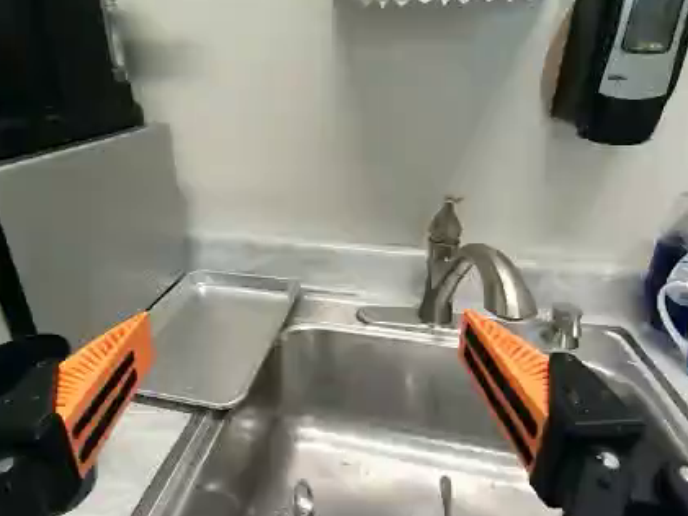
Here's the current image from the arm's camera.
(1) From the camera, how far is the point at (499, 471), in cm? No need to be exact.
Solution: 70 centimeters
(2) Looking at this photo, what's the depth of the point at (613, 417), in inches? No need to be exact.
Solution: 5 inches
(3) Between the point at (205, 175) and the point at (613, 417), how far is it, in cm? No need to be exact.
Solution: 75 centimeters
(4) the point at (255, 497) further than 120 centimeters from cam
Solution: No
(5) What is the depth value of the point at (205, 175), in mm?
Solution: 752 millimeters
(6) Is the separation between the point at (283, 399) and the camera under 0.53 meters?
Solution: No
